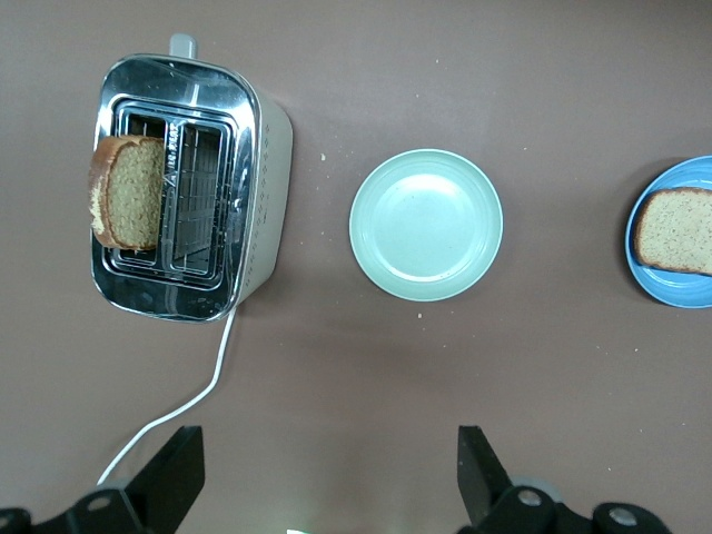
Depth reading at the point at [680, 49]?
53.1 centimetres
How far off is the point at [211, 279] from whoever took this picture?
41.9 centimetres
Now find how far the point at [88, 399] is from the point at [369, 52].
64.5 centimetres
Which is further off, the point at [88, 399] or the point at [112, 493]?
The point at [88, 399]
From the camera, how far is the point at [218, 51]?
54.6 centimetres
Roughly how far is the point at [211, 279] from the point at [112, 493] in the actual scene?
32.5 centimetres
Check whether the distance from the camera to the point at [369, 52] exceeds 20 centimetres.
Yes
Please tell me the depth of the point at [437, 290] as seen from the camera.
58.3 centimetres
